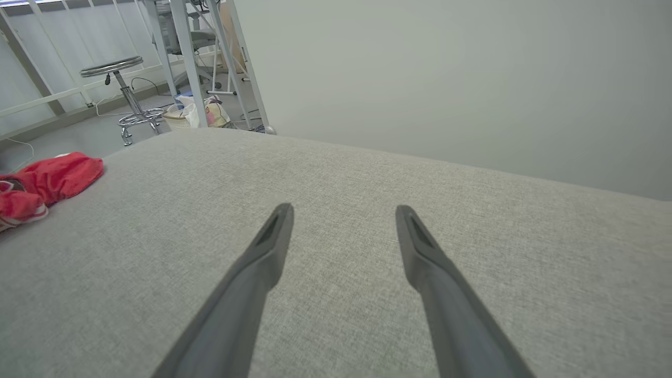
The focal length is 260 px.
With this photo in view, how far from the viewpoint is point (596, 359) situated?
0.108 m

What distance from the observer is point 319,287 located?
0.157 metres

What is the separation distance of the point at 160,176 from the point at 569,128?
0.552m

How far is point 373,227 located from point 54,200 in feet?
1.307

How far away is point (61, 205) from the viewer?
0.299 metres

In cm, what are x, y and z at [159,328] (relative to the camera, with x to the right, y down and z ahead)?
(-10.5, 8.4, 14.9)

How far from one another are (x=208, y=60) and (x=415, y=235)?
3162 mm

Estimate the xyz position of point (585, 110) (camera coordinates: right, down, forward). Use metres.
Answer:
(0.337, -0.104, 0.336)

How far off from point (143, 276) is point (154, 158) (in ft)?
0.817

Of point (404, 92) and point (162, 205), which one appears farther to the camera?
point (404, 92)

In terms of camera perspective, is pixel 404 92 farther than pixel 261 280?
Yes

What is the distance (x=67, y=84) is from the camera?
2166 mm

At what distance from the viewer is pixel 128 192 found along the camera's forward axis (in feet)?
0.954

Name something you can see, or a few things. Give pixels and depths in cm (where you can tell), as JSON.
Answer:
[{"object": "bag", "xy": [216, 115], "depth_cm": 137.0}, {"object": "round metal stool", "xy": [113, 69]}, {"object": "garment", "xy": [53, 176], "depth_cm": 29.7}]

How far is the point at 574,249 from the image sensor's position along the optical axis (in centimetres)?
16.0

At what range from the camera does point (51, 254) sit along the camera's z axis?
22.2 cm

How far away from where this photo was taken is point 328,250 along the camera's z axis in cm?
18.0

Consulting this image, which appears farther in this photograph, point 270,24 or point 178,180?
point 270,24
